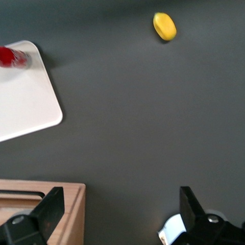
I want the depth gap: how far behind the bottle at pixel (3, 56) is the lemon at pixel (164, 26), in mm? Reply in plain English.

About 102 mm further away.

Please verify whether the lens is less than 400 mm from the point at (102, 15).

No

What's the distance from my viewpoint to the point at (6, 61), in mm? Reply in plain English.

Estimated at 468 mm.

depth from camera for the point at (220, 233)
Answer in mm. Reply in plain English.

That's 83 mm.

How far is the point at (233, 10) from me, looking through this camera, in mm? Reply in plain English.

The camera is 591 mm from the point at (233, 10).

